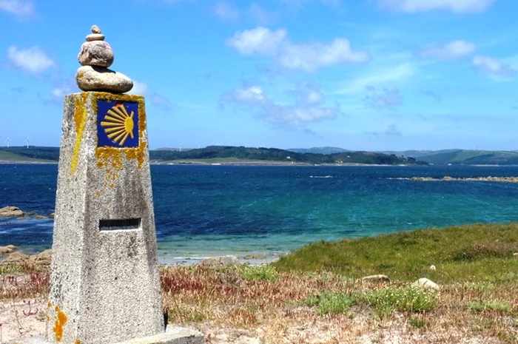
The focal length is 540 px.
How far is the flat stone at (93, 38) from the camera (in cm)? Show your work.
Edge pixels: (85, 38), (104, 37)
Physical size ~ 29.7 cm
Size in the image = sqrt((104 - 85)**2 + (38 - 37)**2) = 19 px
Depth = focal length * physical size / size in the image = 540 * 29.7 / 19 = 844.1 cm
